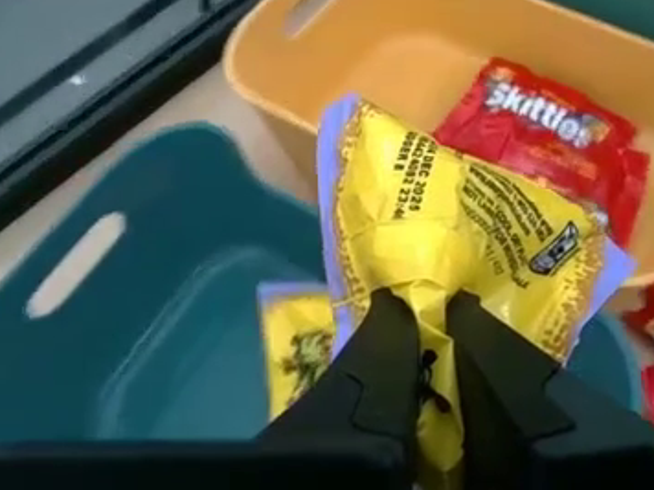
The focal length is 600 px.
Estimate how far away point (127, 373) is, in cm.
25.7
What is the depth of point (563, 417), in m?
0.061
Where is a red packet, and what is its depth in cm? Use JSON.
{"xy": [526, 122], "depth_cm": 29.3}
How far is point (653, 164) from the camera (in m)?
0.291
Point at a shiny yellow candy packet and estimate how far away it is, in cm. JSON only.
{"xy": [439, 226], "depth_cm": 10.5}
